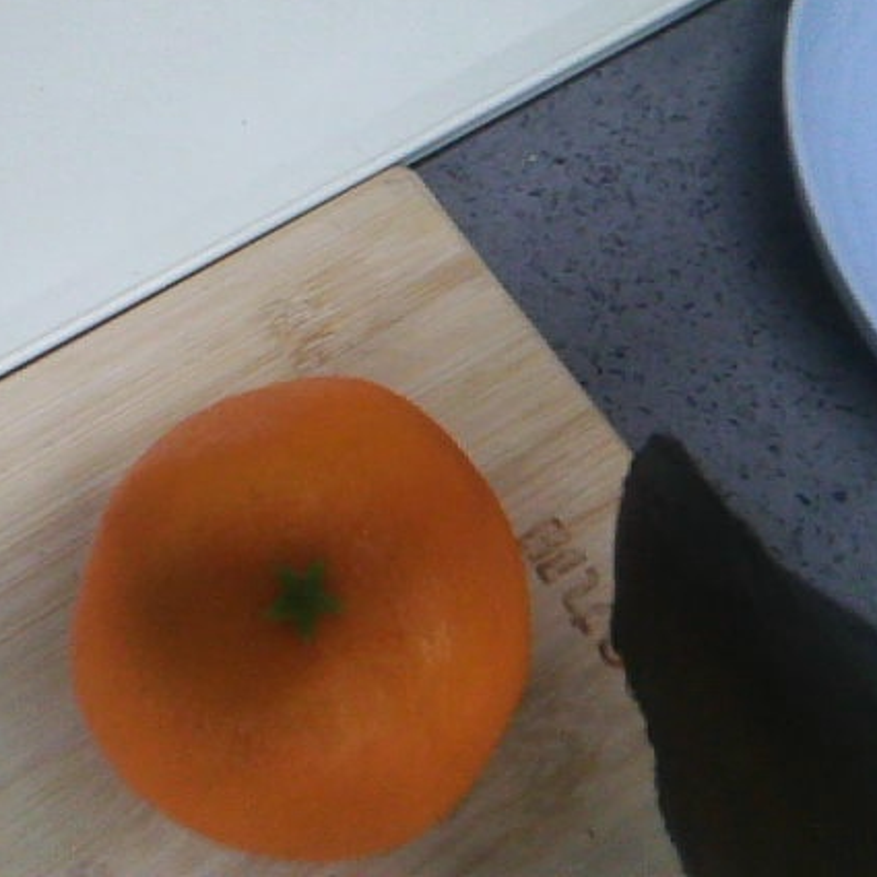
Operator: Looking at the orange, how wide is it (centimetres)? Round it. Answer in a sentence.
Robot: The estimated width of the orange is 7 cm.
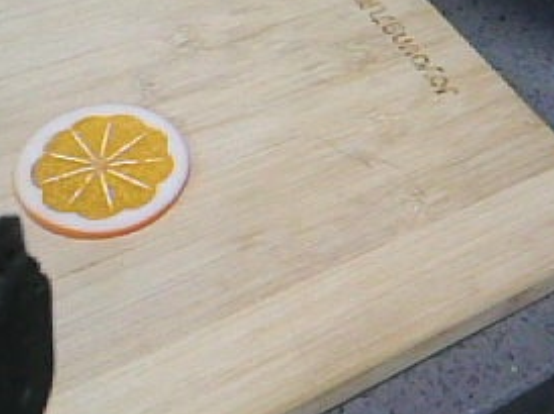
Operator: Looking at the orange slice, how wide is it (centimetres)? Round it. Answer in a sentence.
Robot: The estimated width of the orange slice is 6 cm.
